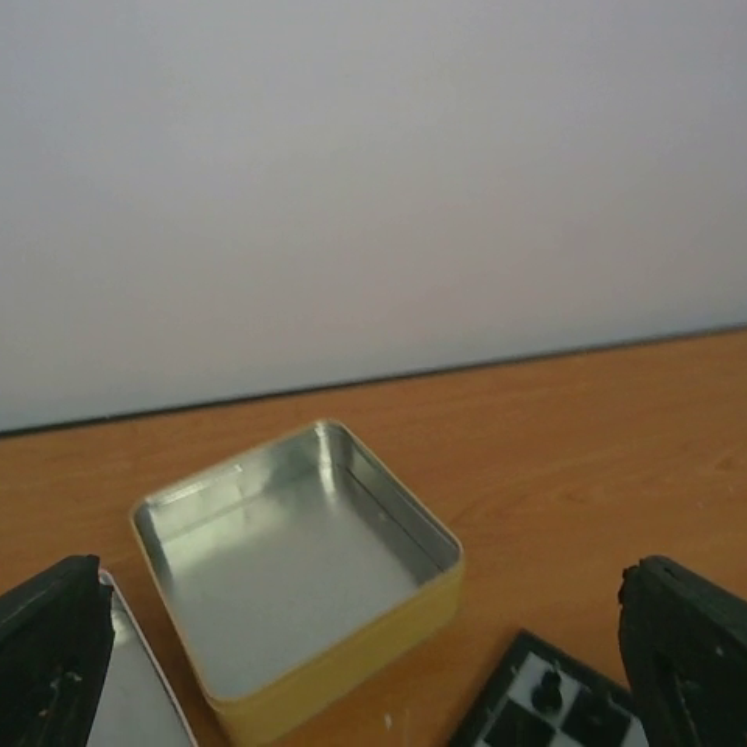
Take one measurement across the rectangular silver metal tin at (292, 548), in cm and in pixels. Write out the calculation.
Actual size ≈ 19.2 cm
Endpoints: (169, 610), (406, 492)
Size in pixels = √((406 − 169)² + (610 − 492)²) = 265 px
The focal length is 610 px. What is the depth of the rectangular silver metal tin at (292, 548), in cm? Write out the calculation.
Depth = focal length × actual size / size in pixels = 610 × 19.2 / 265 = 44.2 cm
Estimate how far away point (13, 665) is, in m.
0.075
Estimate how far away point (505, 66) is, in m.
0.519
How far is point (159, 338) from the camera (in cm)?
61.3
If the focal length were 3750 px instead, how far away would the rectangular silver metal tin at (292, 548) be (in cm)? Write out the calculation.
Depth = focal length × actual size / size in pixels = 3750 × 19.2 / 265 = 271.7 cm
